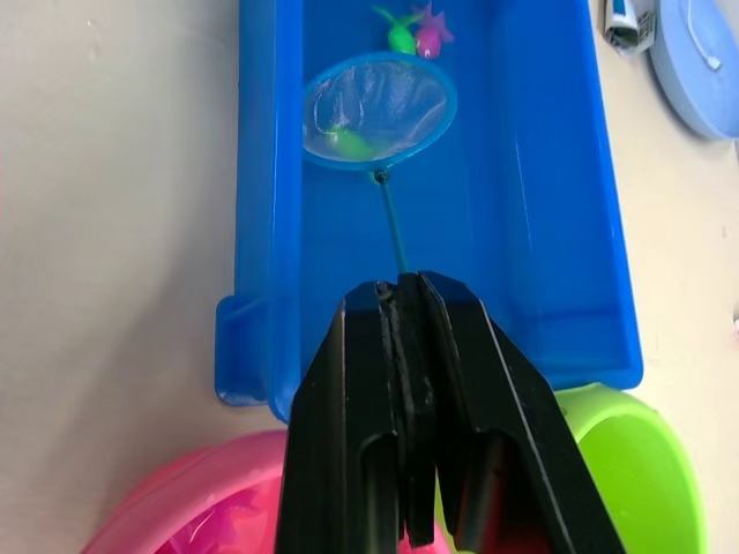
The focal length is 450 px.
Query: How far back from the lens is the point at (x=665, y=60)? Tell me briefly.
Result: 44.5 cm or so.
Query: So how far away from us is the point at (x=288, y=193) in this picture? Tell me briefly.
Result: Looks like 14.0 cm.
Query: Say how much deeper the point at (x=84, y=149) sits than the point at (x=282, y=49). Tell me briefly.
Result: About 3.6 cm.
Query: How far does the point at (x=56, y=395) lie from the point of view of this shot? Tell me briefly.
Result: 16.5 cm.
